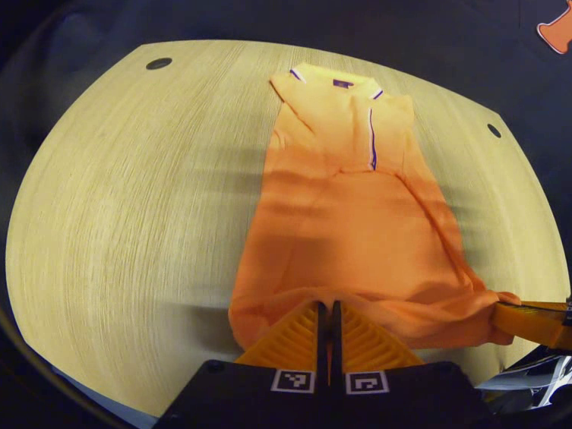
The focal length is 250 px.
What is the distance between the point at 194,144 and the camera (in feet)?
0.938

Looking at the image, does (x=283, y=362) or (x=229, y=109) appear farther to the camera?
(x=229, y=109)

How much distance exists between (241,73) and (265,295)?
0.426m

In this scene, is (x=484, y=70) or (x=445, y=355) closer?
(x=445, y=355)

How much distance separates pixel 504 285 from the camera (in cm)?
22.7

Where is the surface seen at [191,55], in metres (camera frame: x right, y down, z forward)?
(-0.241, -0.398, 0.409)

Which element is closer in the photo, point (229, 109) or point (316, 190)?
point (316, 190)

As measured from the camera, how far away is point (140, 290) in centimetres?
19.7

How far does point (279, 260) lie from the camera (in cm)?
22.4

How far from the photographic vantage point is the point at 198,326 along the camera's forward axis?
191 mm

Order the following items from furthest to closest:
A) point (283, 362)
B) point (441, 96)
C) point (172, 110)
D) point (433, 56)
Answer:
point (441, 96) > point (433, 56) > point (172, 110) > point (283, 362)

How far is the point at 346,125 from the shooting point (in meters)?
0.329

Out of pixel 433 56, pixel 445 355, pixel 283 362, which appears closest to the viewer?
pixel 283 362

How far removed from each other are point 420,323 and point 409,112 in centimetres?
41.4

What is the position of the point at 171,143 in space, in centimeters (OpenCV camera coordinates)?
(-15.6, -10.2, 28.4)

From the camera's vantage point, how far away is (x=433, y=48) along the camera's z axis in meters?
0.367

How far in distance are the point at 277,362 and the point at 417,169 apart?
1.069ft

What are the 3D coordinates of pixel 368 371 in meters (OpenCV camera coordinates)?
(0.025, 0.063, 0.065)

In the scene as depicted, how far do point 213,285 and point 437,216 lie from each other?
27.1cm

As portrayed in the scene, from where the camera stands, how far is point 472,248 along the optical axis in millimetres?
251

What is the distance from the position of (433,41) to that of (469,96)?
0.828 ft

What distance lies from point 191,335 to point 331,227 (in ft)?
0.617

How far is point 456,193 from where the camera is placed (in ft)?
0.973
